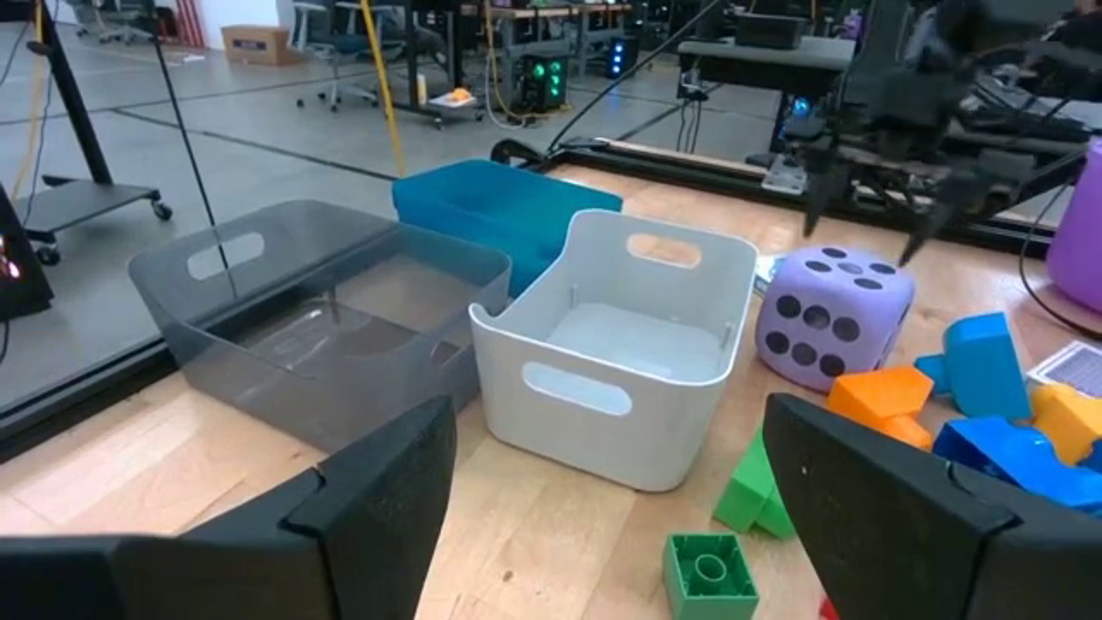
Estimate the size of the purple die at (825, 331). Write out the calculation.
Actual size ≈ 10.1 cm
Opposite edges: (804, 384), (858, 249)
Apparent size = √((858 - 804)² + (384 - 249)²) = 145 px
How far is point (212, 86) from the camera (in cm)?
488.2
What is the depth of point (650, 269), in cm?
44.9
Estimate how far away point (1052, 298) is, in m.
0.534
